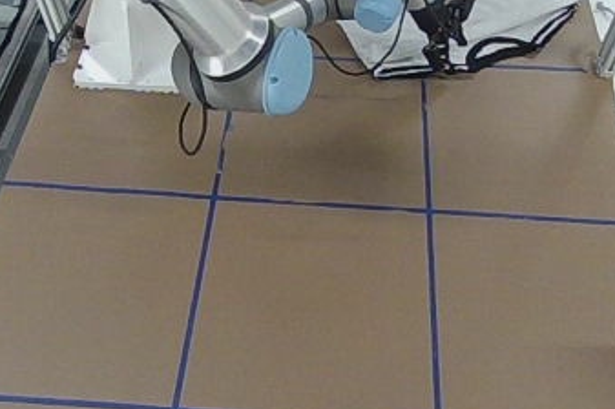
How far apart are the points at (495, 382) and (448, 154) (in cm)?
46.7
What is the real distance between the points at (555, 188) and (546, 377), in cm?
38.3
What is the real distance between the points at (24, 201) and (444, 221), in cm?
77.2
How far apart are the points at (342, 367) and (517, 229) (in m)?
0.422
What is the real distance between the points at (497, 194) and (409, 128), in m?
0.222
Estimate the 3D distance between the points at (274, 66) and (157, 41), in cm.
64.8
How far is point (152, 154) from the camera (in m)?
1.312
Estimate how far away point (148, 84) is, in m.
1.404
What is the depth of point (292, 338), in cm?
109.0
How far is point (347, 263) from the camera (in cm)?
117.2
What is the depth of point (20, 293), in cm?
113.8
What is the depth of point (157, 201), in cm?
124.5
